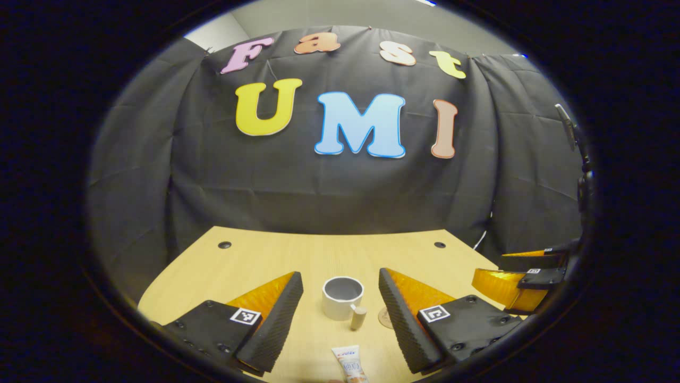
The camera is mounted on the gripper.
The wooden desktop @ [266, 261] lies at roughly 427 mm from the camera.
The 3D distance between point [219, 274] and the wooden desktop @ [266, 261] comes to 152 mm.
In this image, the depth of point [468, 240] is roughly 735 mm.
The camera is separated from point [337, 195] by 625 mm.
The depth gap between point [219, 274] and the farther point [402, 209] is 331 mm.
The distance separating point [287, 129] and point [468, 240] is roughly 1094 mm.
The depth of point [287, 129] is 545 mm.
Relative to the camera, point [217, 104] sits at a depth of 461 mm.
